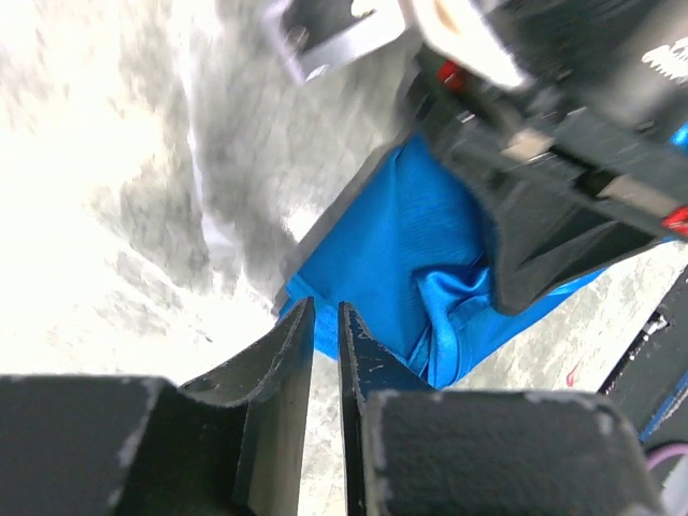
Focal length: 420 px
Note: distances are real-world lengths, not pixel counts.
### Straight-line distance, the spot at pixel <41, 60> to the spot at pixel <567, 19>?
~163 mm

### How far apart are the spot at pixel <335, 178> and the spot at pixel <22, 332> in real space, point to point?
~136 mm

### Let me check the distance from the spot at pixel <137, 312> to the spot at pixel <54, 367>.
~38 mm

### Given the spot at pixel <466, 199> and the spot at pixel <41, 60>, return the one farther from the camera.
the spot at pixel <466, 199>

